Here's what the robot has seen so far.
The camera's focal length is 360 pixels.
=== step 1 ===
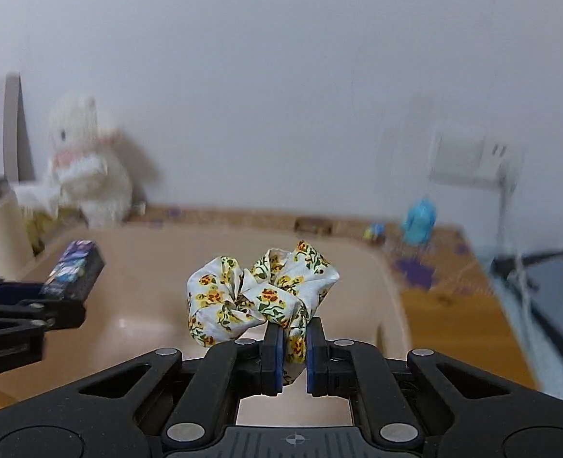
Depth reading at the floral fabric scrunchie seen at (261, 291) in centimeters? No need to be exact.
14

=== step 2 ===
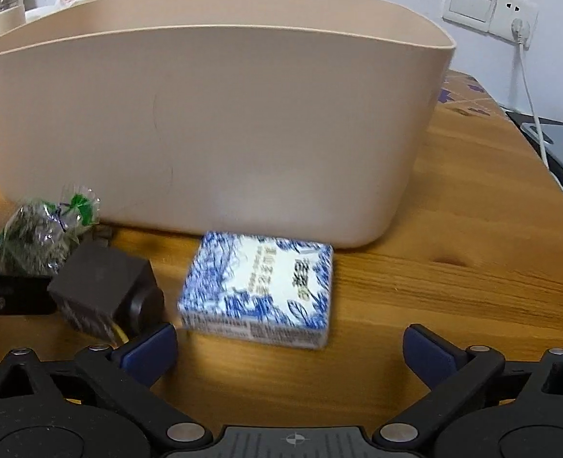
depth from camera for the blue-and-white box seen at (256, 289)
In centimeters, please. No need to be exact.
15

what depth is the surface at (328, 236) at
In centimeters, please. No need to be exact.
18

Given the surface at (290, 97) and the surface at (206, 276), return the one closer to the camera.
surface at (290, 97)

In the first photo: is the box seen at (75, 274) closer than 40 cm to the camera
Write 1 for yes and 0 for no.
1

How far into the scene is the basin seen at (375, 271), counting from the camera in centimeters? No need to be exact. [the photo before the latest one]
28

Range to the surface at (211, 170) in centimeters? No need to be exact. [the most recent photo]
16

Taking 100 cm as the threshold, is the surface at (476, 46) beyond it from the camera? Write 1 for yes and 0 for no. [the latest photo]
0

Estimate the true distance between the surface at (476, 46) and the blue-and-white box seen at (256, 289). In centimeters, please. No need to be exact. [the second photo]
60

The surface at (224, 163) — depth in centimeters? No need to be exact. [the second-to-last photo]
60

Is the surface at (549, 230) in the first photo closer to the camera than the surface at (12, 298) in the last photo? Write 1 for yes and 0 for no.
0

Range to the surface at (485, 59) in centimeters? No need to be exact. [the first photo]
46

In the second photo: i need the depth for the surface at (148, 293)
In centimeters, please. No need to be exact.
15

